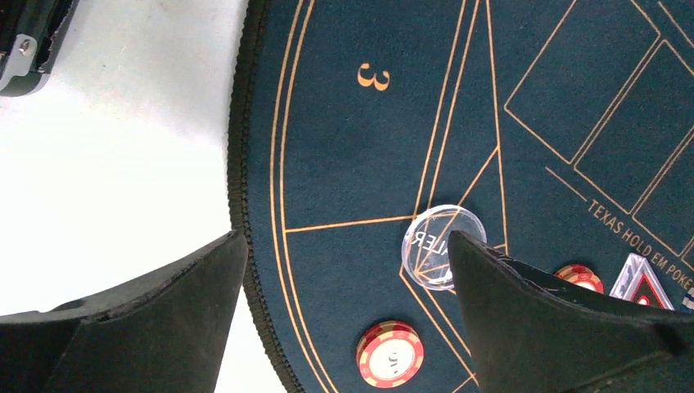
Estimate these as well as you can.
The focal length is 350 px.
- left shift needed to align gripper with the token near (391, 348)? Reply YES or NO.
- NO.
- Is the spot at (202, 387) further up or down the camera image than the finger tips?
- Down.
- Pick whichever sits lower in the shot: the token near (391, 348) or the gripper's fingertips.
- The token near (391, 348).
